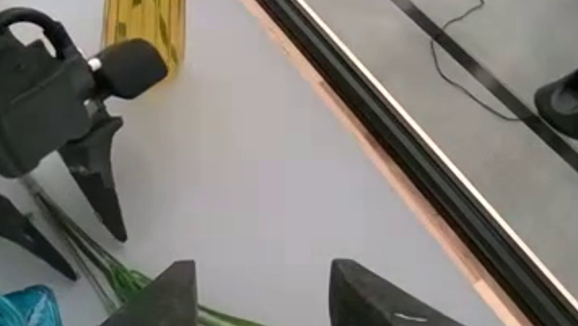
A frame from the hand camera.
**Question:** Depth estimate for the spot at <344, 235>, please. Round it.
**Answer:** 38 centimeters.

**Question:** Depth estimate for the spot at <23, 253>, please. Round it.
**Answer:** 31 centimeters.

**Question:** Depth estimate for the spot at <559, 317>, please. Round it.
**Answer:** 38 centimeters.

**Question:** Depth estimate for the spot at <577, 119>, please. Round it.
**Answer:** 203 centimeters.

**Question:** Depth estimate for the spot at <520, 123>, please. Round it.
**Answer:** 205 centimeters.

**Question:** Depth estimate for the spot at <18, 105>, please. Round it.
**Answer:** 21 centimeters.

